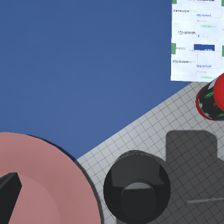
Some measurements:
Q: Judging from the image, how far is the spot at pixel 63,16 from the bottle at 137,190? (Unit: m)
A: 0.291 metres
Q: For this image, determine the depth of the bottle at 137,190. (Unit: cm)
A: 18.5 centimetres
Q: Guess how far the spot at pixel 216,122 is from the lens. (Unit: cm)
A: 32.0 centimetres
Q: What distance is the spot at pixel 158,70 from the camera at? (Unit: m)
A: 0.336 metres
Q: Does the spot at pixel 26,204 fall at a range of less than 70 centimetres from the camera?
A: yes
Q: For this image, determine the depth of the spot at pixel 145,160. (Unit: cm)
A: 22.3 centimetres
